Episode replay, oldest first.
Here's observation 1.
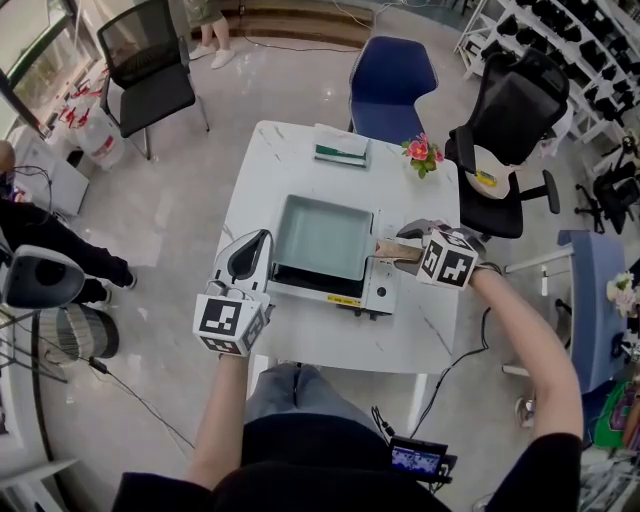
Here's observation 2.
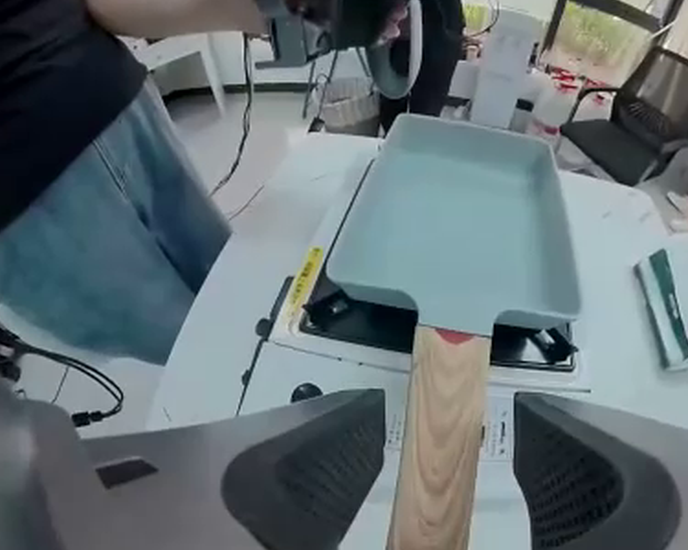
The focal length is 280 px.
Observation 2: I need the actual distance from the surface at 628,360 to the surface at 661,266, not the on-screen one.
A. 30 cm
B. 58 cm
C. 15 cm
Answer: C
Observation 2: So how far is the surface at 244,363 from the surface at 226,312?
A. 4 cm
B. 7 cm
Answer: B
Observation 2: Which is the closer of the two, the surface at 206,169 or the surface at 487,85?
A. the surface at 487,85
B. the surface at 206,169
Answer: A
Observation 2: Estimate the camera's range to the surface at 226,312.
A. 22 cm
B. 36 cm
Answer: B
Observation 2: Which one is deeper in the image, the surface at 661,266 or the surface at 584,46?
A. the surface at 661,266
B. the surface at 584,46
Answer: B
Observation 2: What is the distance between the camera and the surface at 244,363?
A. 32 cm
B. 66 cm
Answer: A
